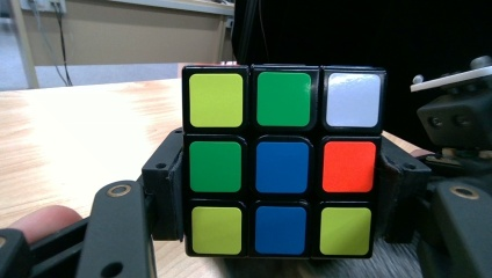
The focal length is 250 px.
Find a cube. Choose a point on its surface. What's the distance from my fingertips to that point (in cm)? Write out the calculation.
Where the fingertips would meet: pixel (268, 143), depth: about 11.2 cm
Cube: pixel (281, 162), depth: about 8.3 cm
Forward = object depth - fingertip depth = 8.3 - 11.2 = -2.9 cm
Right of the fingertips: about 0.2 cm
Down from the fingertips: about 0.6 cm
Total distance = sqrt(forward^2 + right^2 + down^2) = sqrt((-2.9)^2 + 0.2^2 + 0.6^2) = 3.0 cm
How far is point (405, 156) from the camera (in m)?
0.081
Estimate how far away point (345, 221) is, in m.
0.085
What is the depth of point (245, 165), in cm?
8.4
